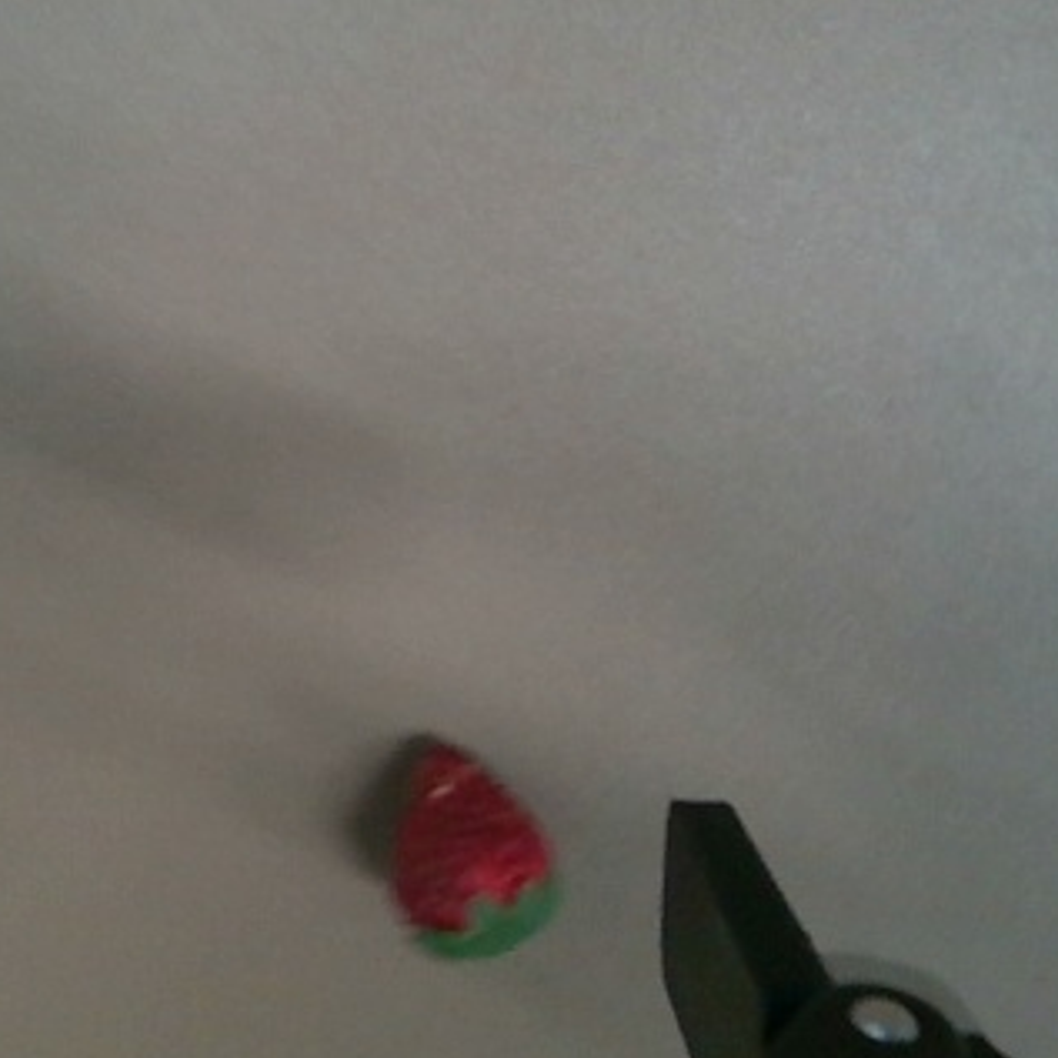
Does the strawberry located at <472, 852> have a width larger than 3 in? Nope
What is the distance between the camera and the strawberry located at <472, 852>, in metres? The depth is 0.236 m.
